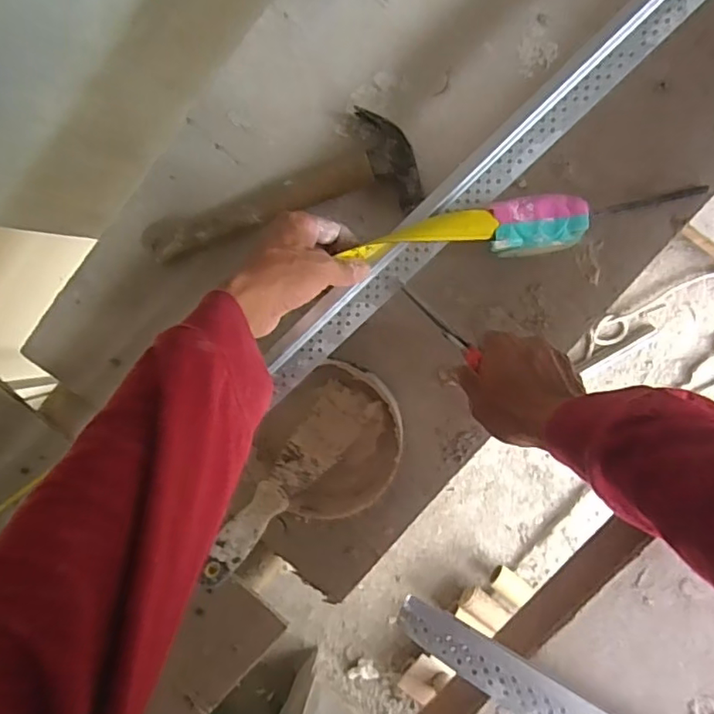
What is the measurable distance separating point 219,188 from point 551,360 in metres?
0.332

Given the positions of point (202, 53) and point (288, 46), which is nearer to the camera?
point (288, 46)

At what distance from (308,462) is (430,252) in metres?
0.219

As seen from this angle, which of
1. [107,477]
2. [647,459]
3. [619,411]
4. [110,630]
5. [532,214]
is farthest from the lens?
[532,214]

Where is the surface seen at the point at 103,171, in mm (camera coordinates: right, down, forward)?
(-345, -253, 757)

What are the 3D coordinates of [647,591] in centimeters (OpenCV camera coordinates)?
(17.3, 14.0, 33.9)

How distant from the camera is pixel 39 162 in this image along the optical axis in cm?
65.4

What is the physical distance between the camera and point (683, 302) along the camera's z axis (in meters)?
1.757

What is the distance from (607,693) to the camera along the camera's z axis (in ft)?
1.135

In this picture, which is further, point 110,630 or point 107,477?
point 107,477

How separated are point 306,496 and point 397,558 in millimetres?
1603

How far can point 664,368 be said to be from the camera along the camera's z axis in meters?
1.763

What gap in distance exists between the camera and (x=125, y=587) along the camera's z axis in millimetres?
248

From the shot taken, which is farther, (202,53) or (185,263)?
(202,53)

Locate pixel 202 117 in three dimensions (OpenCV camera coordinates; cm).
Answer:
(-14.5, -22.5, 52.2)

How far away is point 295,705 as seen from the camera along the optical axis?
176.2cm

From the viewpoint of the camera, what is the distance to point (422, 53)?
1.639 ft

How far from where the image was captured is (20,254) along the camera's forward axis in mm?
1013

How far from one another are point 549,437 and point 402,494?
22.0 cm

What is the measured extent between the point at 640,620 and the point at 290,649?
6.583 ft

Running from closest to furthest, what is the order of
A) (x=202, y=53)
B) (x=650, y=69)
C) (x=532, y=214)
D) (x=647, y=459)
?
(x=647, y=459), (x=532, y=214), (x=650, y=69), (x=202, y=53)

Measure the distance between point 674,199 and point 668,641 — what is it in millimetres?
343

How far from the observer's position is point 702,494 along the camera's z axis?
269mm
